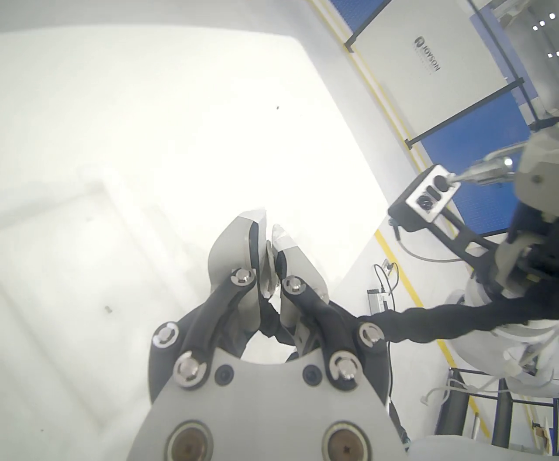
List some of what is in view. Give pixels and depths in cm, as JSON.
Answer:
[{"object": "key", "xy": [269, 264], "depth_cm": 12.4}]

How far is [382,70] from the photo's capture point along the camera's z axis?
2.24 metres

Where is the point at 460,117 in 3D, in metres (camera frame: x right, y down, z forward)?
(1.957, -1.169, 2.013)

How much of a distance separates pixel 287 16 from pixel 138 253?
2.63 metres

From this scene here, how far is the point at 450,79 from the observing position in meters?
1.90

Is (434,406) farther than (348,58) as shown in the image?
No

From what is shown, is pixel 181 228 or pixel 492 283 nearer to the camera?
pixel 492 283

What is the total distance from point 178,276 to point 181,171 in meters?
0.15

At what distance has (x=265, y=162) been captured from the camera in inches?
15.95

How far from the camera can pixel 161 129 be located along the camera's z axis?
303 millimetres

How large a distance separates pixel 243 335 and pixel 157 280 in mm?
200

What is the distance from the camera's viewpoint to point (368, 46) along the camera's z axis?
2205 millimetres

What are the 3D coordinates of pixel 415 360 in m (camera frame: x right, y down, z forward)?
(1.072, 0.972, 1.487)

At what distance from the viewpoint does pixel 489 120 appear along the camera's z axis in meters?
1.86

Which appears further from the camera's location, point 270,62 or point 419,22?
point 419,22

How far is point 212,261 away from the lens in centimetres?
10.4

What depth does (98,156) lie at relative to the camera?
25.0 cm

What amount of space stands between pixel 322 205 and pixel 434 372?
204.2 cm
